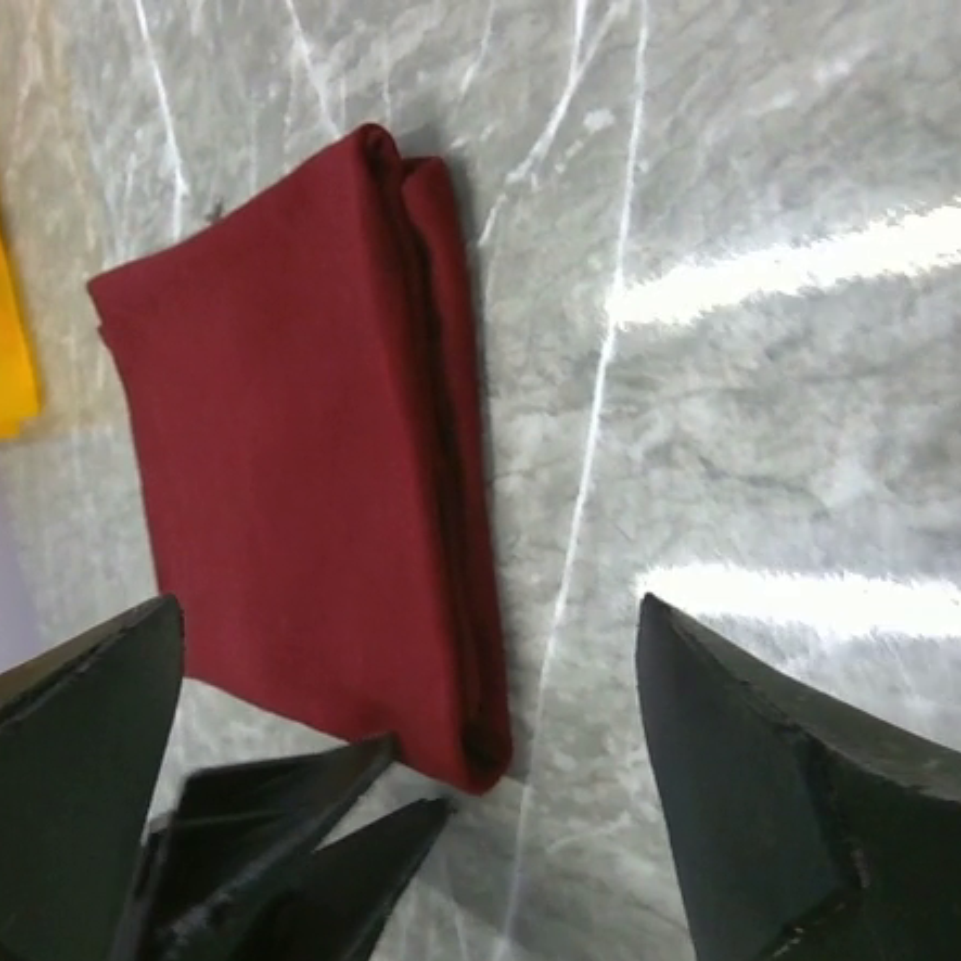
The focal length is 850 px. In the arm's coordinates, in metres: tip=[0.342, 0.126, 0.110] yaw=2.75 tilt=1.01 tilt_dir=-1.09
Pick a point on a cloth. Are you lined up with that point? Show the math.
Cloth: at (296, 346)
Where the gripper would land, going straight down: (726, 515)
Error right in the picture ≈ -0.161 m
Error up in the picture ≈ 0.030 m
Picture right, in the arm's axes = (cos(yaw), sin(yaw)) = (cos(2.75), sin(2.75)) = (-0.924, 0.382)
Picture up, in the arm's axes = (-sin(yaw), cos(yaw)) = (-0.382, -0.924)
Move = error right · picture right + error up · picture up = -0.161 · (-0.924, 0.382) + 0.030 · (-0.382, -0.924) = (0.137, -0.089) m
New position = tip + move = (0.342, 0.126) + (0.137, -0.089) = (0.479, 0.037) m
Length of the move = √(0.137² + (-0.089)²) = 0.163 m
Lined up (within 0.02 m)? 0.163 ≥ 0.02, so no
